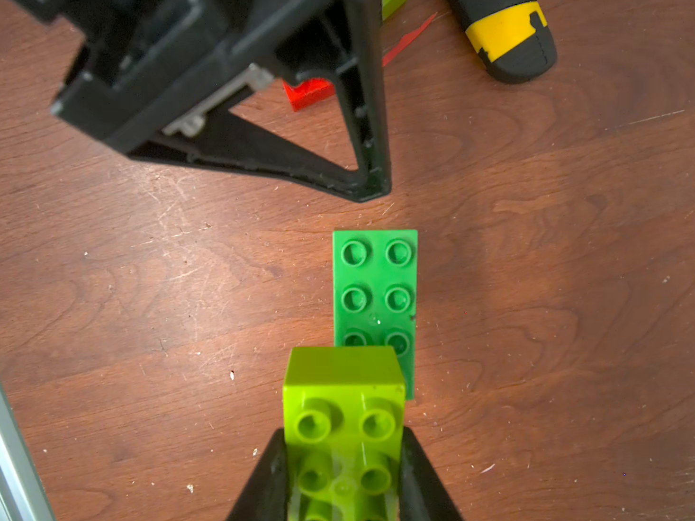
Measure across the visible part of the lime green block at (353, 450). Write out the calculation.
Actual size ~ 3.0 cm
Edges: (286, 450), (400, 450)
Size in pixels = 400 - 286 = 114 px
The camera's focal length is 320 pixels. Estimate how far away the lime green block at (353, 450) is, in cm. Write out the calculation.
Depth = focal length * actual size / size in pixels = 320 * 3.0 / 114 = 8.4 cm
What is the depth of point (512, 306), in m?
0.225
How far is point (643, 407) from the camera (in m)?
0.241
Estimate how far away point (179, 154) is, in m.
0.083
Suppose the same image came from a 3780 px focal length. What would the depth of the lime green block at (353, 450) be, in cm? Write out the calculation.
Depth = focal length * actual size / size in pixels = 3780 * 3.0 / 114 = 99.5 cm
